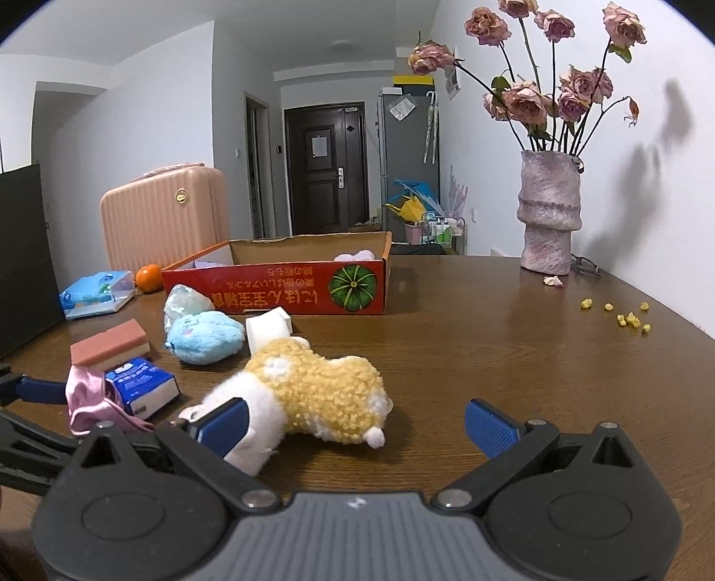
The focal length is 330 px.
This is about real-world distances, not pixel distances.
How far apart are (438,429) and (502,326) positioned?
0.20 metres

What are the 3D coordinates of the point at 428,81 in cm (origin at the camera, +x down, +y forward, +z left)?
(-234.7, 255.6, -67.7)

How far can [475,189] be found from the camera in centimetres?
176.2

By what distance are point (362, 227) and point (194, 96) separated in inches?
108.09

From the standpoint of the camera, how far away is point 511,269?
0.61 m

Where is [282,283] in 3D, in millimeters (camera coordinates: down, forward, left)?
(-50, 413, 96)

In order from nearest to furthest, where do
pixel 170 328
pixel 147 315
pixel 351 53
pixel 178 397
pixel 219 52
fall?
pixel 178 397
pixel 170 328
pixel 147 315
pixel 219 52
pixel 351 53

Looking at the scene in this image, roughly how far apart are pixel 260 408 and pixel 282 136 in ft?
16.61

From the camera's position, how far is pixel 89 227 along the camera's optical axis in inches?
106.08

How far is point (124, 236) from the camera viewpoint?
1.978ft

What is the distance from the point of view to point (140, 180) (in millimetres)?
566

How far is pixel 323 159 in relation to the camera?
175.96 inches

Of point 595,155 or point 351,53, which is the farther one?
point 351,53

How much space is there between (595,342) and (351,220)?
4.79 m

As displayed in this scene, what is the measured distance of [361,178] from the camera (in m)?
4.56

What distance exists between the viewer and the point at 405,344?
347 mm

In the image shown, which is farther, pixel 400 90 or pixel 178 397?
pixel 400 90

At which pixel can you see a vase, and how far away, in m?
(547, 214), 0.522 m
